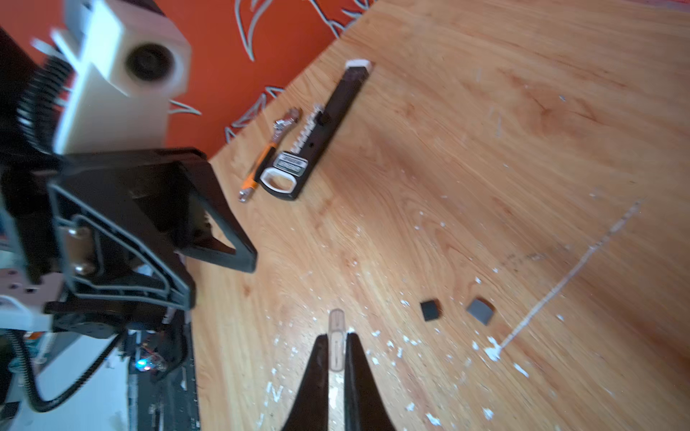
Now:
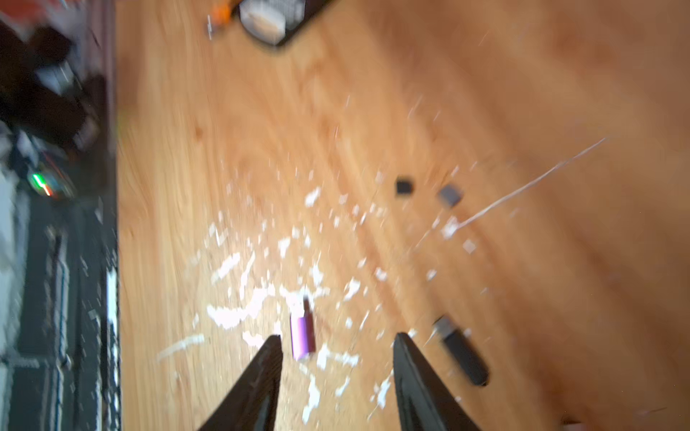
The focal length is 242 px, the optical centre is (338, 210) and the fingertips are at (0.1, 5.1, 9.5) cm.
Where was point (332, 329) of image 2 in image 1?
out of view
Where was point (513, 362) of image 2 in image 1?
out of view
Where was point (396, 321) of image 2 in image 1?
out of view
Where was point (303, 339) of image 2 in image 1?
out of view
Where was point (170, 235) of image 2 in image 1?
[237, 398]
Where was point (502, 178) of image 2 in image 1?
[531, 278]
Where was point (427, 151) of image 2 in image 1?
[443, 264]
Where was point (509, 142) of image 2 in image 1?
[524, 235]
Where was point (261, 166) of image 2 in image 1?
[298, 312]
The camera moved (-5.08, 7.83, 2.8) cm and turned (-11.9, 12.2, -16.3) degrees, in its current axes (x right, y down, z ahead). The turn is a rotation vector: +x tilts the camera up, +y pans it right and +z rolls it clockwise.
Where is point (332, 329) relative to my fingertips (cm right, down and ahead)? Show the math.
In image 1: out of view, so can't triangulate
Depth by eye ≈ 22.0 cm
Right of the camera ≈ -0.5 cm
Down from the camera ≈ 10.1 cm
From the fingertips = (right, down, depth) − fingertips = (-0.5, 10.1, 22.0) − (0.1, 5.1, 9.5) = (-0.6, 5.0, 12.5) cm
Between the fingers? no
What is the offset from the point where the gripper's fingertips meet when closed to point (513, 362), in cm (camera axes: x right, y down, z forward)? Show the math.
In image 1: out of view, so can't triangulate
Depth by eye ≈ 19.4 cm
Right of the camera ≈ 14.1 cm
Down from the camera ≈ 11.4 cm
From the fingertips = (right, down, depth) − fingertips = (14.1, 11.4, 19.4) − (0.1, 5.1, 9.5) = (14.0, 6.3, 9.9) cm
Between the fingers? no
